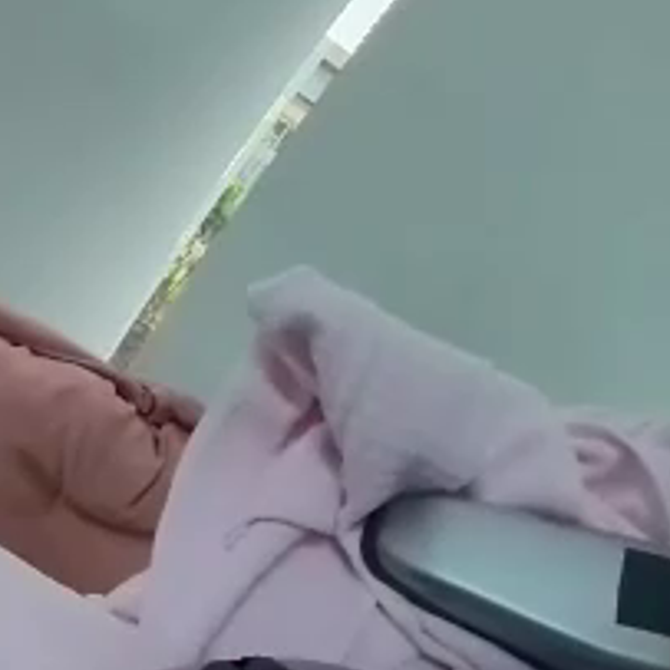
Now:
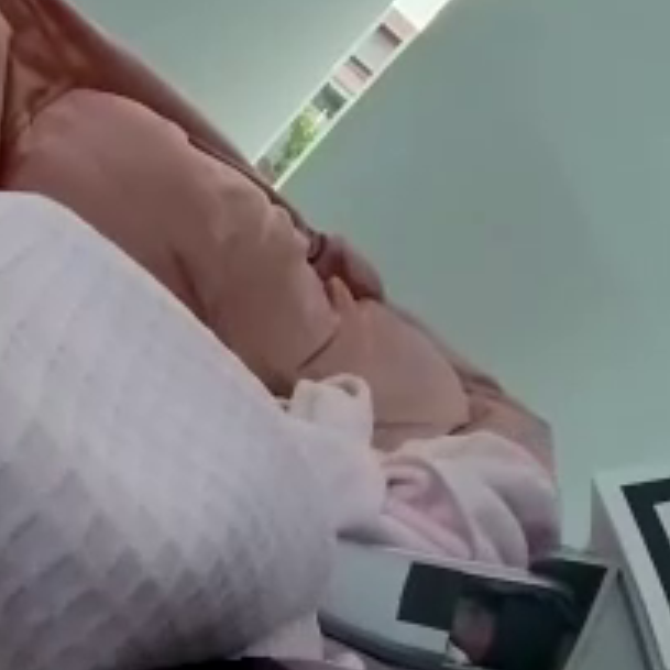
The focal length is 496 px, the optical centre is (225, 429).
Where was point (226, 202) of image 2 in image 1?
[58, 402]
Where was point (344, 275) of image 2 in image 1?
[175, 419]
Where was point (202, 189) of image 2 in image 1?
[38, 398]
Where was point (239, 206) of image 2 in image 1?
[69, 400]
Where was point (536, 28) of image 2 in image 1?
[377, 140]
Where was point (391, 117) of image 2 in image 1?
[252, 243]
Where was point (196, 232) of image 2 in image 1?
[34, 432]
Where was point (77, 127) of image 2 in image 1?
out of view
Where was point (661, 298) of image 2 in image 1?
[537, 359]
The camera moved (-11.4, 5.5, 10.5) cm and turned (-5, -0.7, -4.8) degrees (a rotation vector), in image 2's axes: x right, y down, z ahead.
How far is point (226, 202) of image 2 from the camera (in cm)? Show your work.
Same point in image 1: (58, 402)
Lens distortion: too large to triangulate
Depth by eye ≈ 23.8 cm
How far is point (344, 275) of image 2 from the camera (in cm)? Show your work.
Same point in image 1: (175, 419)
Lens distortion: small
With the camera's turn undone = (175, 419) rotated by (5, 0.7, 4.8) degrees = (184, 372)
Parallax in x = 184 - 344 = -160 px
Pixels from centre = 184 - 225 = -41 px
Depth = (focal length · move right - pixels from centre · move ahead) / parallax = (496 · (-11.4) - (-41) · 10.5) / (-160) = (-5654.4 - (-430.5)) / (-160) = -5223.9 / (-160) = 32.6 cm
